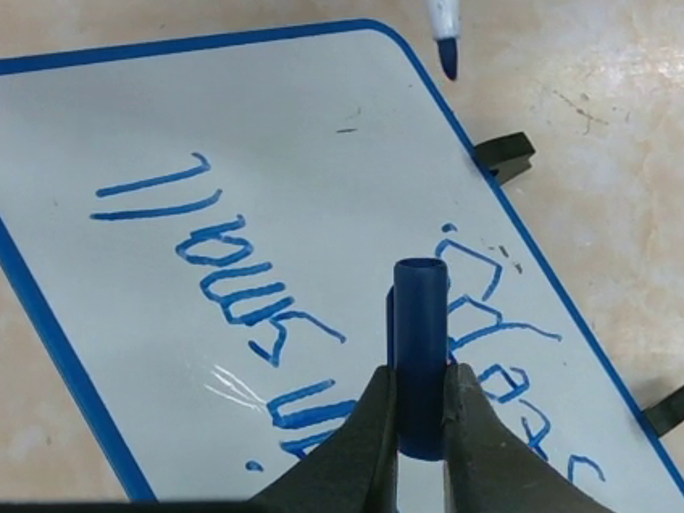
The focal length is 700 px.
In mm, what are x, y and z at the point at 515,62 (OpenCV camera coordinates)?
(91, -101, 360)

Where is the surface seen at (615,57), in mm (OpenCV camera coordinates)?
(140, -102, 348)

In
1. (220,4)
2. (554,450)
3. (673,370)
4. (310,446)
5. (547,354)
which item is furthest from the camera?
(220,4)

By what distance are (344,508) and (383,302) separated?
19.5 cm

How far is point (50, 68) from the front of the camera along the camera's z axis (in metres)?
0.249

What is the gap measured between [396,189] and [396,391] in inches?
7.24

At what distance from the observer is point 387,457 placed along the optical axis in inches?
3.82

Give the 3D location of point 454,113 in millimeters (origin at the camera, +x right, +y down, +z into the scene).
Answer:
(56, -70, 343)

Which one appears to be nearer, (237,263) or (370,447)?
(370,447)

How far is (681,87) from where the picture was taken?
339mm

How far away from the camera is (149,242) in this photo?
0.236m

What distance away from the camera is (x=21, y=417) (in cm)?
41.6

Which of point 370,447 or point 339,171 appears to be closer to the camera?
point 370,447

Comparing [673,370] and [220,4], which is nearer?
[673,370]

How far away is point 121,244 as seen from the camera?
0.762 feet

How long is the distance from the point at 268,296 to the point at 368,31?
0.515ft

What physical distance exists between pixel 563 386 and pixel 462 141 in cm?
12.6

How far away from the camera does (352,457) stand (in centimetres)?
9.3

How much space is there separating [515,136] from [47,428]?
0.305 meters

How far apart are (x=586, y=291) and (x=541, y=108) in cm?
9.7

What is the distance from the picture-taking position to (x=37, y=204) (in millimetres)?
225

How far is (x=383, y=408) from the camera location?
4.46 inches

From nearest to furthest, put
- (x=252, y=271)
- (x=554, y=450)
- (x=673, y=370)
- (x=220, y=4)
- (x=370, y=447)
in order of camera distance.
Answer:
(x=370, y=447) → (x=252, y=271) → (x=554, y=450) → (x=673, y=370) → (x=220, y=4)
